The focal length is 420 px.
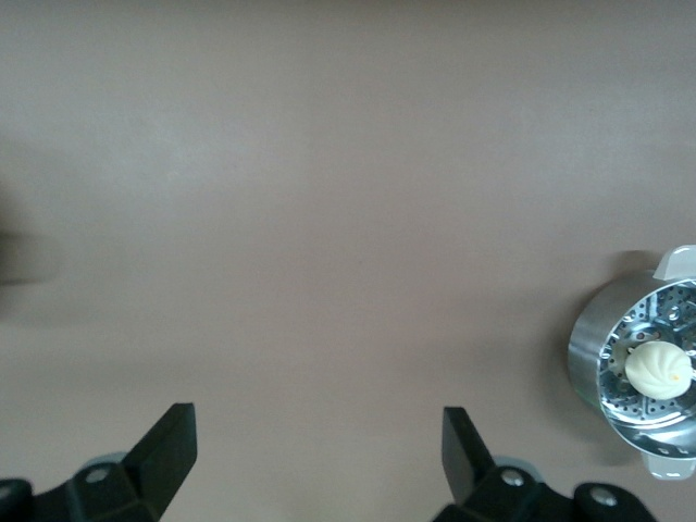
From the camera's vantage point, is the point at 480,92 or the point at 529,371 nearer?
the point at 480,92

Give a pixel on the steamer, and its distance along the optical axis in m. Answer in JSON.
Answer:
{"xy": [587, 344], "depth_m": 0.546}

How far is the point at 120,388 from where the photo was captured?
1.997 ft

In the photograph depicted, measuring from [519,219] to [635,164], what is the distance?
170mm

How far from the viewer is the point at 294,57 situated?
54.4cm

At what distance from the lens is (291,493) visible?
2.069 ft

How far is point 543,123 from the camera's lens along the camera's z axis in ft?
1.813

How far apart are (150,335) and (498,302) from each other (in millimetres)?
494

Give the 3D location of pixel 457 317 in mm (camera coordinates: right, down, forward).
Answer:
(149, 76, 590)

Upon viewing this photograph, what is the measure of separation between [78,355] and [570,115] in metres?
0.759

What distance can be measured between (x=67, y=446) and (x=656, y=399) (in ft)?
2.839

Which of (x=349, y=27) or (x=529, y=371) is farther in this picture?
(x=529, y=371)

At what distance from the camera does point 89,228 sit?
0.577 meters

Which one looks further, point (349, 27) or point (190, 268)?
point (190, 268)

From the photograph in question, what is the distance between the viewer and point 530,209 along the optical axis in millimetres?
568

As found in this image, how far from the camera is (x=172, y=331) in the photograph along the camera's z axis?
1.956 ft

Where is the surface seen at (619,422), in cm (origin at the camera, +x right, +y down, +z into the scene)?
(38.6, 23.0, 59.9)

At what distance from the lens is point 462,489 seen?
122 mm
